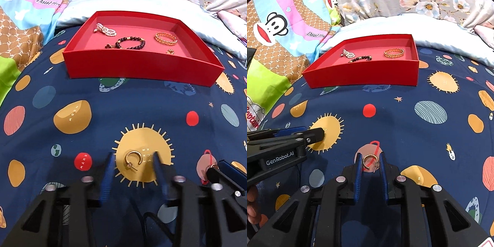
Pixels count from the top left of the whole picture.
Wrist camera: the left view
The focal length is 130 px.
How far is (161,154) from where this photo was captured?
0.132m

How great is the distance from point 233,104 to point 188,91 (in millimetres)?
111

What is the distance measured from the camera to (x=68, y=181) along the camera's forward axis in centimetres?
11.3

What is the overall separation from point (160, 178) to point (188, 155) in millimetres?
69

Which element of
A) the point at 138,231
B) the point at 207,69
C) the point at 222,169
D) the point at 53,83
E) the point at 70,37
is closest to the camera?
the point at 138,231

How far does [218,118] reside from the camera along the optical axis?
0.152 meters

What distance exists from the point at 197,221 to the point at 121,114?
13.0 centimetres

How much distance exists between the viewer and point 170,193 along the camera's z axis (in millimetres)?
66

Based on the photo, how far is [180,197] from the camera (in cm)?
6.1

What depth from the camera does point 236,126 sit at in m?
0.150

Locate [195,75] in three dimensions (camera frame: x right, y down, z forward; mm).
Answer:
(110, -74, 164)

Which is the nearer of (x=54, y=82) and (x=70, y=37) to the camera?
(x=54, y=82)

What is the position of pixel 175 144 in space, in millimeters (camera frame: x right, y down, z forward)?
(59, 25, 137)

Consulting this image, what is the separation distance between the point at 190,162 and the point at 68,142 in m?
0.140

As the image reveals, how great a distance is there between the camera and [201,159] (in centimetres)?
12.9

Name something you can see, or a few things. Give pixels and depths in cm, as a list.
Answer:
- bedsheet (132, 114): 15.1 cm

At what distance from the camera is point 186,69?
6.09 inches

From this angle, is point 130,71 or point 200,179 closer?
point 200,179
